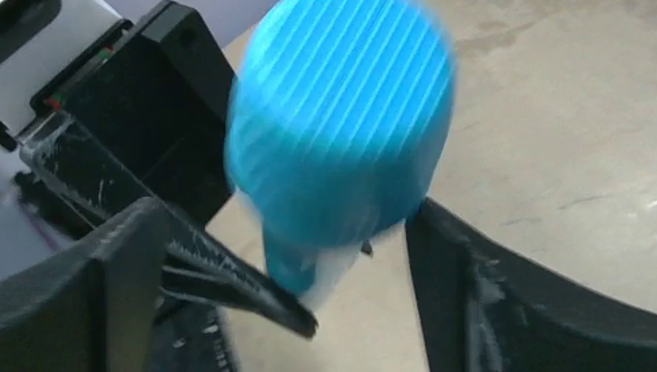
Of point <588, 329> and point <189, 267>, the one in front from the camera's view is point <588, 329>.
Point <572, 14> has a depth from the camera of 48.8 cm.
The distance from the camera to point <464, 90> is 50.0 cm.
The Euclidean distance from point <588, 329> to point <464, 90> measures 45.0 cm.
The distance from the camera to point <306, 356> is 43.4 cm.
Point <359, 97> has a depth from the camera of 9.5 cm.
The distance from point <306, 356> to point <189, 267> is 22.4 cm.
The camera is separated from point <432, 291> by 12.6 cm.
